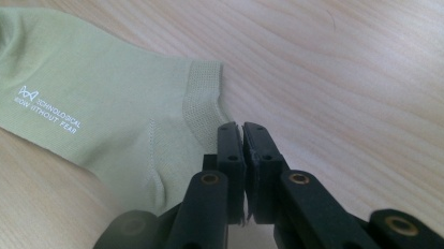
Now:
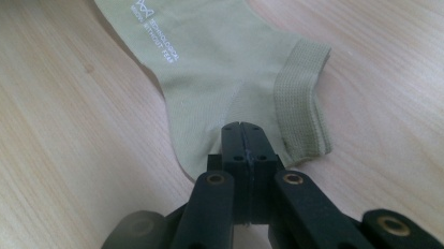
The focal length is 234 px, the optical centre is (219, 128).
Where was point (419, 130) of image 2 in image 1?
hidden
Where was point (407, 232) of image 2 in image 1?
on the gripper
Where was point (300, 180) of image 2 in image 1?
on the gripper
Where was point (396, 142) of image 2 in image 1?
hidden
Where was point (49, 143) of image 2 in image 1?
out of view
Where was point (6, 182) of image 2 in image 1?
out of view
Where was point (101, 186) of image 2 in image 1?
out of view
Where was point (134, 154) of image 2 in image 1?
out of view
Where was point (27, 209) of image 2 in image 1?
out of view
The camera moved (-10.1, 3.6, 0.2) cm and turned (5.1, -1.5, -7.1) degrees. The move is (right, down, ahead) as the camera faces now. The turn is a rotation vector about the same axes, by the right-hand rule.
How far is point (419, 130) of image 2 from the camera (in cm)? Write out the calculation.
In image 1: hidden, so can't triangulate
Depth ≈ 12.6 cm
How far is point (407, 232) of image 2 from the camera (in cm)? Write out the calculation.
In image 1: it moves with the camera, so can't triangulate
Depth ≈ 5.0 cm
